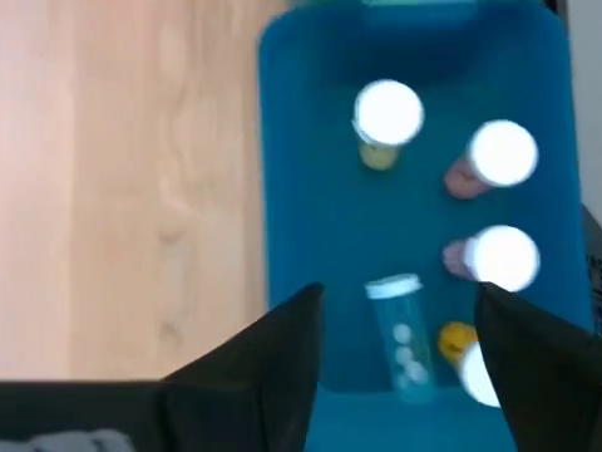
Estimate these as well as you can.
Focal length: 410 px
Input: Drawing a vertical divider line midway between the bottle @ (391, 290) and the white cap @ (503, 150), which side of it is the bottle @ (391, 290) on, right or left?
Options: left | right
Output: left
Input: Quick one: tapping the bottle @ (391, 290) to move it nearer the white cap @ (503, 150). left or right side, as seen in the image?
Options: left | right
Output: left
Input: Rotating the picture 90 degrees counterclockwise, which would sit farther right, the white cap @ (503, 150) or the bottle @ (391, 290)?
Options: the bottle | the white cap
Output: the bottle
